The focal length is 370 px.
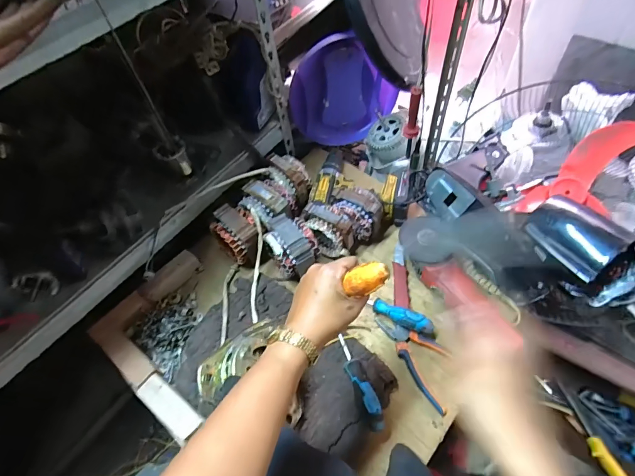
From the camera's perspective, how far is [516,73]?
36.48 inches

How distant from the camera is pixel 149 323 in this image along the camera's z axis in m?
0.686

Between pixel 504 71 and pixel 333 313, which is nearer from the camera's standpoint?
pixel 333 313

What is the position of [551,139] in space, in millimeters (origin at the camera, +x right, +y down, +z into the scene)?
(571, -240, 884)

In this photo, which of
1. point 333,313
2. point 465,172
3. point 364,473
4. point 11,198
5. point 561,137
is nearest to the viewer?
point 333,313

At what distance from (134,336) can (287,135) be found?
562 mm

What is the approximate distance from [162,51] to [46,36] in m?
0.357

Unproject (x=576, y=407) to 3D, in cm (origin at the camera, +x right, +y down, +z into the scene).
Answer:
(54.2, 35.3, 75.4)

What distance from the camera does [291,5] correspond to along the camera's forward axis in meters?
1.168

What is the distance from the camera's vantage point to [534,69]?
1022mm

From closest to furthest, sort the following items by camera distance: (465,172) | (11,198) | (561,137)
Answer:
1. (11,198)
2. (465,172)
3. (561,137)

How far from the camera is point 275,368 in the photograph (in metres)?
0.353

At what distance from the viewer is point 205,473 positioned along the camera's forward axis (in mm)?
282

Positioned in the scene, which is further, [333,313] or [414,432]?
[414,432]

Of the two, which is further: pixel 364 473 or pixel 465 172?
pixel 465 172

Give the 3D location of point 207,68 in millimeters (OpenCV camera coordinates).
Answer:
(-201, -312, 696)

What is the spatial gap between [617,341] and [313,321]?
74.2cm

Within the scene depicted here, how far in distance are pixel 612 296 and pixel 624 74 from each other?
0.532 meters

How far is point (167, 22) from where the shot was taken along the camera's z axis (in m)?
0.791

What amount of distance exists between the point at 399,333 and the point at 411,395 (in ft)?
0.339

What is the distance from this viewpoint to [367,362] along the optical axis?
0.632m

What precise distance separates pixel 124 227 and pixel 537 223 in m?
0.725

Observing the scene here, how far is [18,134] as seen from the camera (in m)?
0.645
